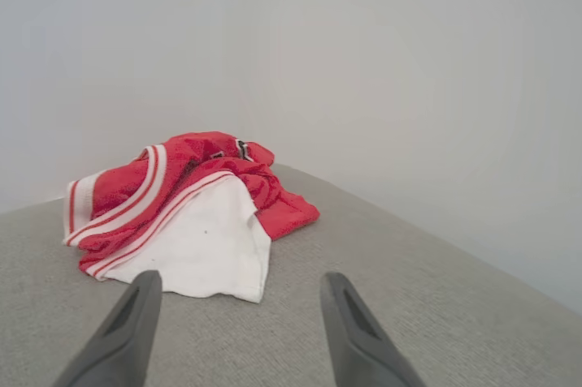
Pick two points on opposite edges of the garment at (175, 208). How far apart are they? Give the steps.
Physical size: about 20.1 cm
Edge pixels: (68, 189), (293, 230)
Size in the image = sqrt((293 - 68)^2 + (230 - 189)^2) = 229 px
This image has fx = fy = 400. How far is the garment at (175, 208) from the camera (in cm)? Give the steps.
Distance from the camera = focal length * physical size / size in the image = 400 * 20.1 / 229 = 35.1 cm
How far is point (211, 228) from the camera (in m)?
0.34
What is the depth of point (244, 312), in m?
0.28
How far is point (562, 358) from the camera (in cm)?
23.8
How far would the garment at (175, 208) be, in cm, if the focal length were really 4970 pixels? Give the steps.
Distance from the camera = focal length * physical size / size in the image = 4970 * 20.1 / 229 = 436.2 cm
